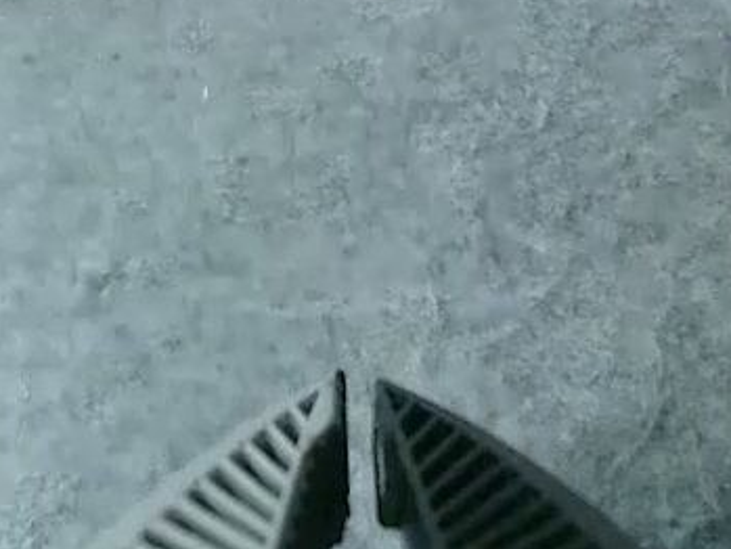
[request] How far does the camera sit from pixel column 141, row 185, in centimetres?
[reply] 36 cm
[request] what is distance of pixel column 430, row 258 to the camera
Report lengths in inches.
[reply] 13 in
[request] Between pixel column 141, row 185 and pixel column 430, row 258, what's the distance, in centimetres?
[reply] 12 cm
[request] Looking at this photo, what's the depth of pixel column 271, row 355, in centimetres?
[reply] 31 cm
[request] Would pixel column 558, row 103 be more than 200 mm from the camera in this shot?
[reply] yes
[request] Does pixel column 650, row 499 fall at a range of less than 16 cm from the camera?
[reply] no
